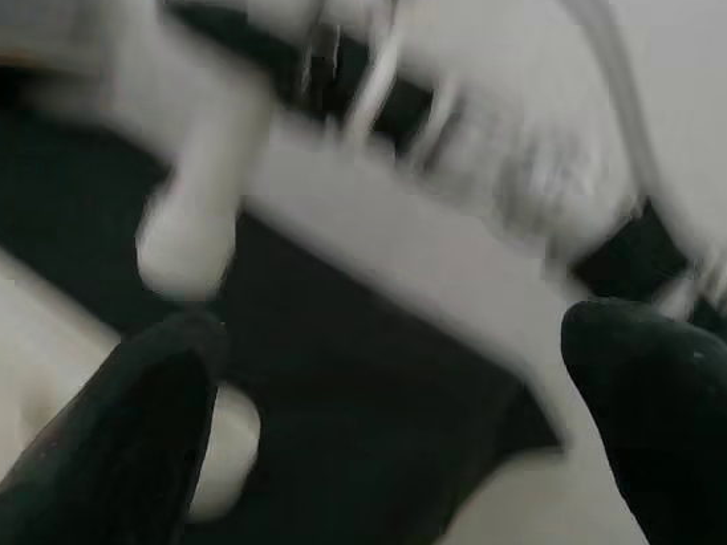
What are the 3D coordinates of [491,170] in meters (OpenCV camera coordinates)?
(0.059, -0.047, 0.249)

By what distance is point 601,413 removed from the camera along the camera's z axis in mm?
89

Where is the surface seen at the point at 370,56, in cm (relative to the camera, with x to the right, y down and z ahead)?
(0.3, -9.3, 22.9)

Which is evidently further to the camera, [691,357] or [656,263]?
[656,263]

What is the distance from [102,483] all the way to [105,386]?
0.013 metres

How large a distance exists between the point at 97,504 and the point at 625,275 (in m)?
0.257

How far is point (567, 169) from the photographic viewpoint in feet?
0.830

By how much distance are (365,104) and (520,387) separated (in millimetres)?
425

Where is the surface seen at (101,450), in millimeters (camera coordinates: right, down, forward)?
(-30, 21, 62)

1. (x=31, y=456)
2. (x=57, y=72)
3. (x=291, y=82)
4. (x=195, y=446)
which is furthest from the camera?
(x=57, y=72)

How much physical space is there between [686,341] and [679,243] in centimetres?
21.4

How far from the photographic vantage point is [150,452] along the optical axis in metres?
0.070

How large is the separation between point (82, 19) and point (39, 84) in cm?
13.8

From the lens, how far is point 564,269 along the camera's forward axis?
0.277 m

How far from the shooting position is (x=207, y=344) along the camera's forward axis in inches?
3.64

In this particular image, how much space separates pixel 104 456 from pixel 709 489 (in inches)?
2.89

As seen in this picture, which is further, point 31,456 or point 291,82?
point 291,82

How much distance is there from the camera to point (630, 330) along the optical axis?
0.271 feet

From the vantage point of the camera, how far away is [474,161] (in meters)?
0.247

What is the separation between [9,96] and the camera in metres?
0.803

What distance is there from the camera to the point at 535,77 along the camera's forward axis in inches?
20.82

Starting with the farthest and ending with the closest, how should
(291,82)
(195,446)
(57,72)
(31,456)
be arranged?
(57,72) > (291,82) > (195,446) > (31,456)
